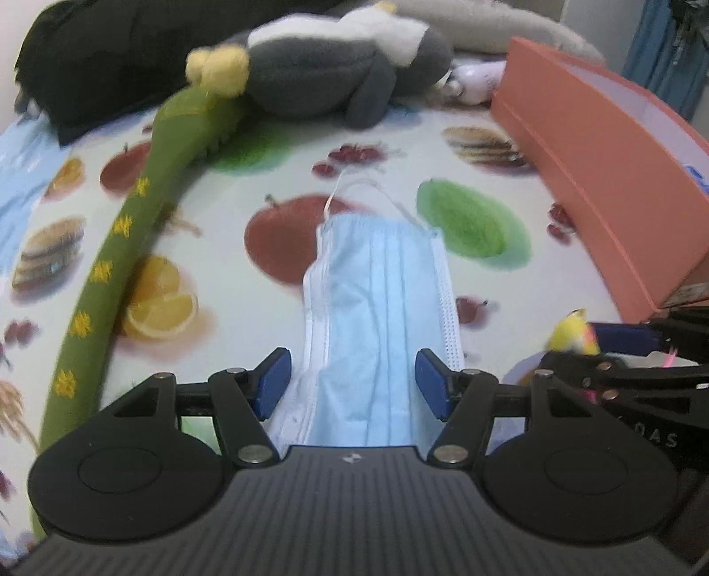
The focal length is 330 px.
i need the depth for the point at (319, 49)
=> 245 millimeters
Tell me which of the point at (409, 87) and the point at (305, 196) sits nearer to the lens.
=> the point at (305, 196)
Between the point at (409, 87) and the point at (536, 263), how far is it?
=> 262 millimeters
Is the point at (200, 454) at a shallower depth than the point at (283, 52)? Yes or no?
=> yes
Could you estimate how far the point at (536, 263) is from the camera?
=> 226 millimeters
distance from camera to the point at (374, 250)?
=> 214 millimeters
